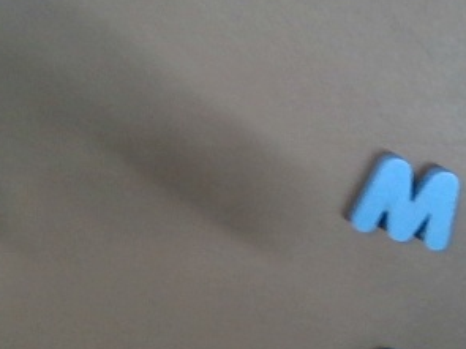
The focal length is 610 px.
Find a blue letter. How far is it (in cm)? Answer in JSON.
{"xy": [409, 212], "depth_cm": 23.2}
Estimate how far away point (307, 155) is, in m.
0.231
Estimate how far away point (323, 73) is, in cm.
22.2
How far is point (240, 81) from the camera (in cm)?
22.2
